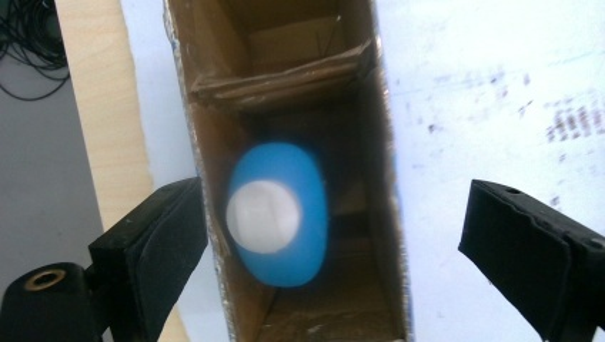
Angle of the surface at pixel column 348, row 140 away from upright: 88 deg
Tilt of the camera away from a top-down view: 7 deg
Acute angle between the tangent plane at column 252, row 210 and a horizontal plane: 5 deg
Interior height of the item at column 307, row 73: 16.5 cm
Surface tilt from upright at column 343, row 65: 7 deg
